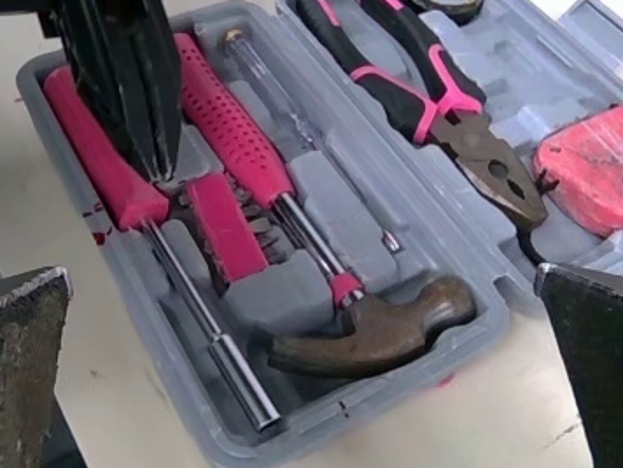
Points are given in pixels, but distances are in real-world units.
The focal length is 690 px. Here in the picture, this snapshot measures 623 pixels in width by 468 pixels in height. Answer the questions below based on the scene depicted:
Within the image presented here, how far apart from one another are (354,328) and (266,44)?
0.144 meters

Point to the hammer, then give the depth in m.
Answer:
(310, 244), 0.256 m

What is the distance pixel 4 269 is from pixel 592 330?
218mm

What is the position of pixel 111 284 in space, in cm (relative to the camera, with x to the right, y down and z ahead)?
(-7.4, 1.9, 24.7)

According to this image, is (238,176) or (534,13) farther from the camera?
(534,13)

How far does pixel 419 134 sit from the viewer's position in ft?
0.970

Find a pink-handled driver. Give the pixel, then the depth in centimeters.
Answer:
(88, 149), 25.6 centimeters

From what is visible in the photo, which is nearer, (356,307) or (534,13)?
(356,307)

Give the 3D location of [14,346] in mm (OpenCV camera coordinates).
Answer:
(-35, 13, 77)

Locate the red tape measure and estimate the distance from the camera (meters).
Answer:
(613, 172), 0.291 meters

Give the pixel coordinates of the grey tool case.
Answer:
[284,297]

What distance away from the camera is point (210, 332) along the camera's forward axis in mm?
229

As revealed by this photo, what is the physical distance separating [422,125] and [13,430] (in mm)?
245

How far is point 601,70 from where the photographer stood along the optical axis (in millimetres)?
329

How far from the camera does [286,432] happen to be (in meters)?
0.210

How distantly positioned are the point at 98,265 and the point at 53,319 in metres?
0.166

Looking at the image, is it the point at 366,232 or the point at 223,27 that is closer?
the point at 366,232

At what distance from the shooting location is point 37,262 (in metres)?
0.250

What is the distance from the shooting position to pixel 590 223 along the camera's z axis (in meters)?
0.284

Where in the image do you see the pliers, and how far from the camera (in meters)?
[431, 92], 0.314 meters

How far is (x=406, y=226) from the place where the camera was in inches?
10.52

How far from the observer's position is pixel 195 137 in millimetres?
273
